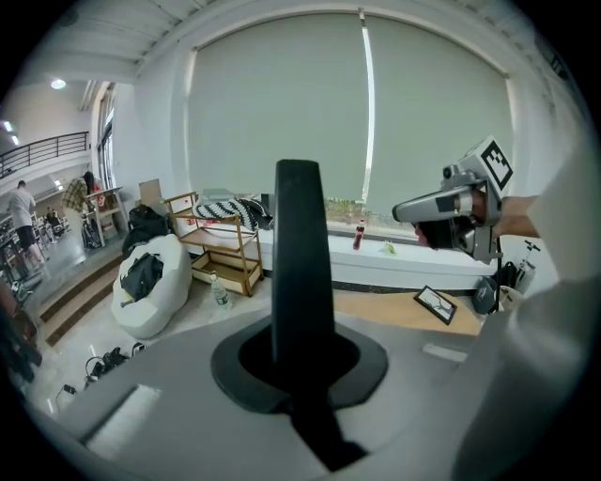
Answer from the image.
The photo places point [269, 256] at a depth of 1.225 m.
From the camera's viewpoint, the farther of point [418, 148] and point [240, 192] is point [240, 192].
Point [390, 299] has a depth from the camera of 0.540 m.
Seen from the camera, point [377, 172] lies at a depth of 0.933 m.
By my estimate, point [254, 161] is 1.105 m from the camera.
Along the camera's viewing axis, point [260, 118] is 0.940 m out.
